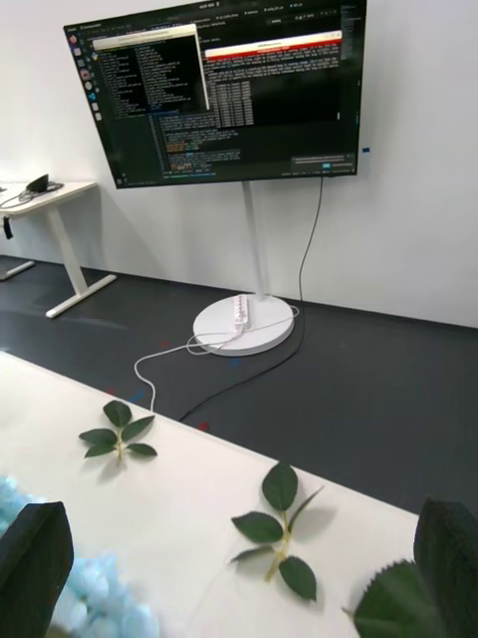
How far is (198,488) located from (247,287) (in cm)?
195.5

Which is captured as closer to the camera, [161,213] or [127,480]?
[127,480]

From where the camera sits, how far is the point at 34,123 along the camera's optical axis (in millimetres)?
2539

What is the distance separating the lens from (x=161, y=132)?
164.3 cm

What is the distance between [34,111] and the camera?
247.7 cm

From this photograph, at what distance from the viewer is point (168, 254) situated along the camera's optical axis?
258.7cm

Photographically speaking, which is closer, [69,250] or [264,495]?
[264,495]

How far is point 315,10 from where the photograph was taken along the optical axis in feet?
4.227

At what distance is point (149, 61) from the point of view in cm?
147.6

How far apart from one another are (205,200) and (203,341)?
799mm

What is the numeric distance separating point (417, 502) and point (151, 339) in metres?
1.489

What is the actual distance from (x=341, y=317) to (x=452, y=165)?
85.9 centimetres

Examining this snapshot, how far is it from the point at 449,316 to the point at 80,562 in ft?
6.353

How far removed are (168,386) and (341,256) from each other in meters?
1.060

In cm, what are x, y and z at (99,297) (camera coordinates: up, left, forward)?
(15.9, 93.7, 271.5)

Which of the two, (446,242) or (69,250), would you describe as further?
(69,250)

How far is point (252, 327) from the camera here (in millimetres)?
2022

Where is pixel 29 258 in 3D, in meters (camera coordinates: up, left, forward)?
(0.568, 1.882, 3.578)

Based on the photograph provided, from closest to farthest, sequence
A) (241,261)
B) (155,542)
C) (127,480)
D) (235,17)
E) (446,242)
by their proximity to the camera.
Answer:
(155,542) → (127,480) → (235,17) → (446,242) → (241,261)

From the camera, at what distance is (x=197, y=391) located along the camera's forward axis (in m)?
1.763

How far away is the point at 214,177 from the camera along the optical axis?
173.0 cm

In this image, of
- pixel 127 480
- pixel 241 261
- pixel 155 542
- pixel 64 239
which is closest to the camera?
pixel 155 542

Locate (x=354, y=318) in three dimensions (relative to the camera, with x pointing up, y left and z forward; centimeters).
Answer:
(1.0, -62.8, 205.2)
